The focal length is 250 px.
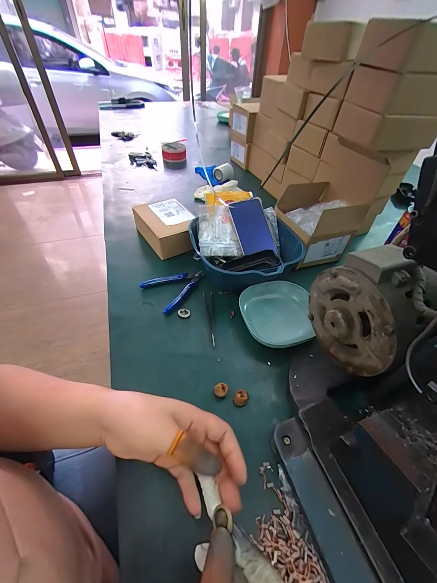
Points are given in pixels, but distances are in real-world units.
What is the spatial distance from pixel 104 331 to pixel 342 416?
121.1 centimetres

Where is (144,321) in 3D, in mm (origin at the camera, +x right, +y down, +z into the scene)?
(-127, 52, 429)

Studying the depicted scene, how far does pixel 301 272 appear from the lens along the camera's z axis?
526 millimetres

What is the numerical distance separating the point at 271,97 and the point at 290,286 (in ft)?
1.796

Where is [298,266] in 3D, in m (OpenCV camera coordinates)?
(0.168, -0.053, 0.521)

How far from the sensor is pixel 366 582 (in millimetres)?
212

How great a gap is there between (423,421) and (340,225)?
0.354 meters

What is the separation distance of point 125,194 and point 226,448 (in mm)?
731

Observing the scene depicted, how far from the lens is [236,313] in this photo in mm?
443

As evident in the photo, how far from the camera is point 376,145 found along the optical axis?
0.440m

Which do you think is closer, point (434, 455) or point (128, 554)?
point (434, 455)

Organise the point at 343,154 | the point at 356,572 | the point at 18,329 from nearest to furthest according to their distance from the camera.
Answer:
1. the point at 356,572
2. the point at 343,154
3. the point at 18,329

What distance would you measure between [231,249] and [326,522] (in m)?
0.419

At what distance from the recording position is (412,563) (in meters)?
0.195

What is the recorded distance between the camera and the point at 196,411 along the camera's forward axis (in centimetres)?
25.3

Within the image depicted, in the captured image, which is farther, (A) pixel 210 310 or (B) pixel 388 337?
(A) pixel 210 310

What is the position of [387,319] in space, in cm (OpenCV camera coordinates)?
(16.3, 2.7, 24.1)

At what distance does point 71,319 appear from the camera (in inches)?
52.11

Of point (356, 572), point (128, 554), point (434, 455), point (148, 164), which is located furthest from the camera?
point (148, 164)

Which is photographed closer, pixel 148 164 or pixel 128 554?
pixel 128 554

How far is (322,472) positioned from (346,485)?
0.077 ft

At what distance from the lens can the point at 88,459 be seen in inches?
13.71

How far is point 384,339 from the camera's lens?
9.74 inches
